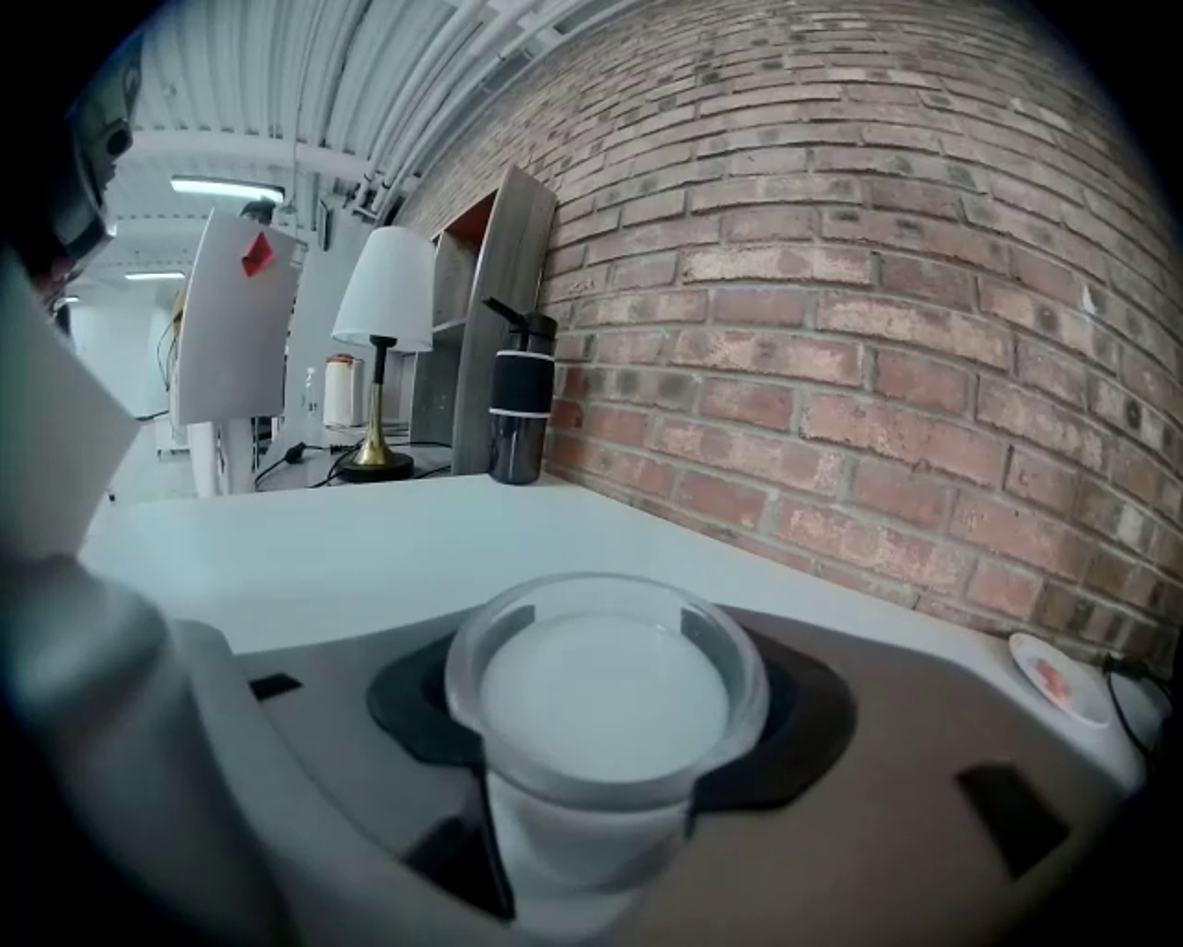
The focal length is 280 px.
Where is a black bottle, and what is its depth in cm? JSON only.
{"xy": [524, 372], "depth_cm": 36.5}
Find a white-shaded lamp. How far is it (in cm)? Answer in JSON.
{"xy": [383, 311], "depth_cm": 29.3}
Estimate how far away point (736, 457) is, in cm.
30.6
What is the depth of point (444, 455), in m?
0.560
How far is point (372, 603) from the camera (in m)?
0.140
